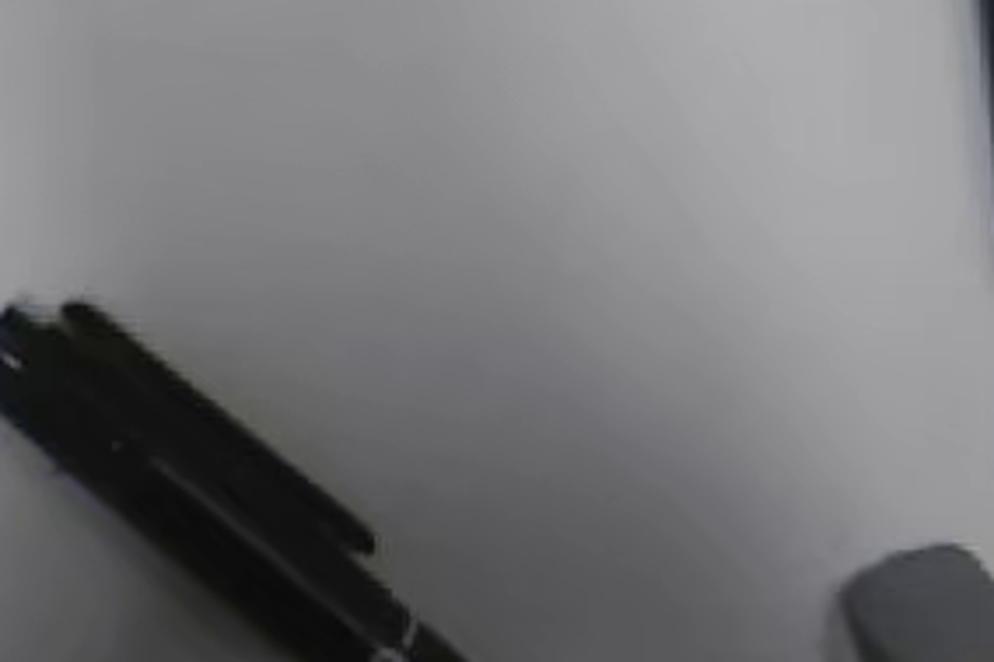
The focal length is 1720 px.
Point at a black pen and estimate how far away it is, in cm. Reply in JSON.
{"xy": [106, 408], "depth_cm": 16.7}
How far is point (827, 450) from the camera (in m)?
0.18
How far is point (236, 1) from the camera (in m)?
0.17
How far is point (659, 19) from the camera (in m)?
0.18
